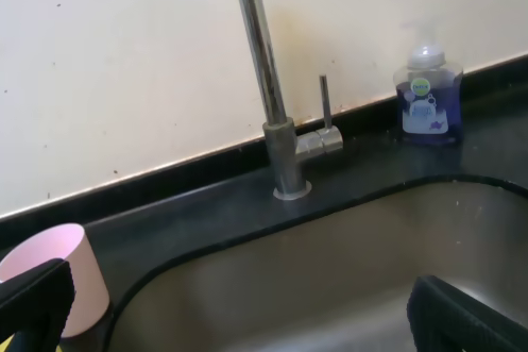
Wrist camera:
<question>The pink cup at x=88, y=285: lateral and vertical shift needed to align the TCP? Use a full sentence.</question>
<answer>The planar move that aligns the end effector with the pink cup at x=88, y=285 is 13.9 cm left and 16.9 cm down.</answer>
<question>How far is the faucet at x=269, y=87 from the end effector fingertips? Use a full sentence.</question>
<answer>From the end effector fingertips to the faucet at x=269, y=87 it is 30.5 cm.</answer>
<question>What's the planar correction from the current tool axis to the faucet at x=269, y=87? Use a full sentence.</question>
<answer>The alignment correction needed for the faucet at x=269, y=87 in the end effector's frame is 2.6 cm right and 3.3 cm down.</answer>
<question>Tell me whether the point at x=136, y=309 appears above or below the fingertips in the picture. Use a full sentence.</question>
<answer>The point at x=136, y=309 appears below the fingertips in the picture.</answer>
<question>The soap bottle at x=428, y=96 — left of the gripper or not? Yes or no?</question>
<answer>no</answer>
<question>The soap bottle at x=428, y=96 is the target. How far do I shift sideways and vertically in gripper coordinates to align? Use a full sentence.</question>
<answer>In the end effector's frame, pointing the fingers straight at the soap bottle at x=428, y=96 calls for a shift of 23.4 cm right and 6.0 cm down.</answer>
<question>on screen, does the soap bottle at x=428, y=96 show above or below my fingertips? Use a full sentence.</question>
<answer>The soap bottle at x=428, y=96 appears above the fingertips in the photo.</answer>
